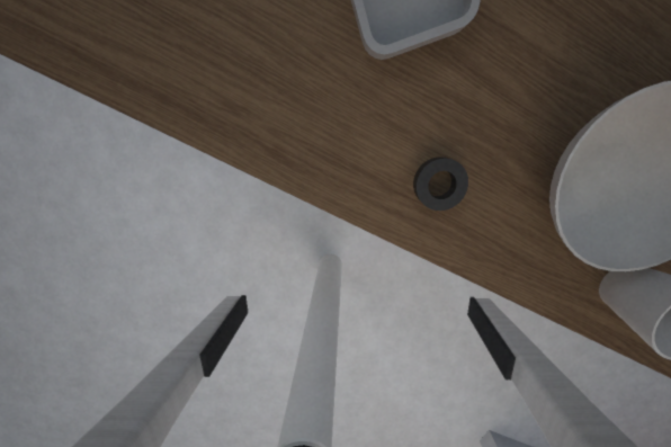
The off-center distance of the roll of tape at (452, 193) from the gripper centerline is 0.107 m right.
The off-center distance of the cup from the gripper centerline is 0.324 m right.
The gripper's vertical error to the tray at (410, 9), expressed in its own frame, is 0.187 m up.
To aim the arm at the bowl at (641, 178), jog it 0.332 m right and 0.024 m up.
